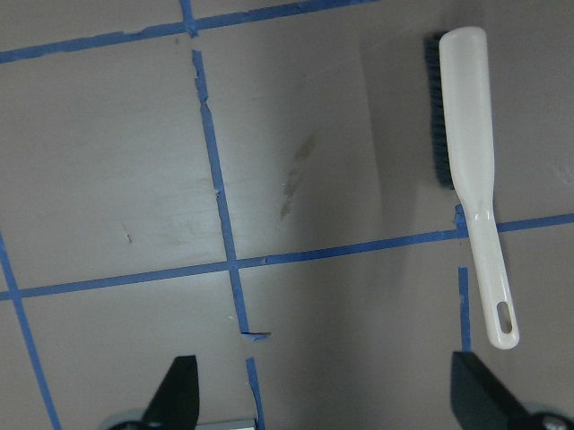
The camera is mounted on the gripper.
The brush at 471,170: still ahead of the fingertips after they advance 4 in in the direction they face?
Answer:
yes
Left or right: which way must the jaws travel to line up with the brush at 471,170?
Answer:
right
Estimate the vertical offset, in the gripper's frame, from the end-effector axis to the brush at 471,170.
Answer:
2.9 in up
